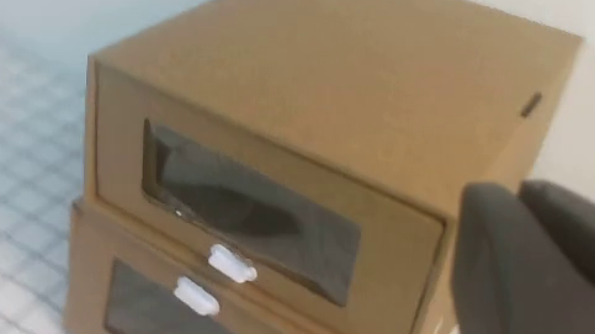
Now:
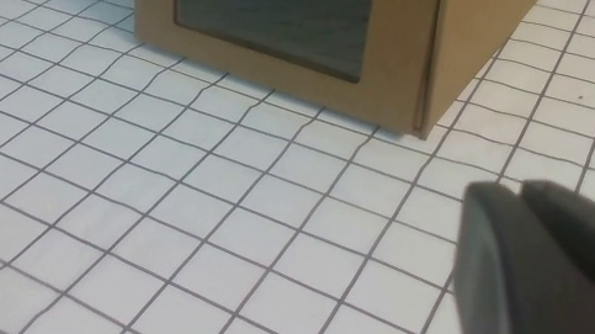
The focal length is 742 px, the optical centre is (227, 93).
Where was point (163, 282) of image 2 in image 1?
out of view
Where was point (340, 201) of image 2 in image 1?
out of view
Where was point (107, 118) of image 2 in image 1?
out of view
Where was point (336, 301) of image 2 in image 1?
out of view
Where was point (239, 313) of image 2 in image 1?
out of view
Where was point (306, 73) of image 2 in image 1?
out of view
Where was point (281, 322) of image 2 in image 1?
out of view
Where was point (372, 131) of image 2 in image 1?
out of view
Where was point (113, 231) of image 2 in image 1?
out of view
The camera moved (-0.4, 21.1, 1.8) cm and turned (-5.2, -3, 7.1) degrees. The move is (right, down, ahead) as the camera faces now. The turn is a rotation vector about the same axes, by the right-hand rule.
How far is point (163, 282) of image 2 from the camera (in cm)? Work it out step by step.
Same point in image 1: out of view, so can't triangulate
Depth ≈ 45.0 cm
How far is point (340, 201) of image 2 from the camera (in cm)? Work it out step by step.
Same point in image 1: out of view, so can't triangulate
Depth ≈ 50.5 cm
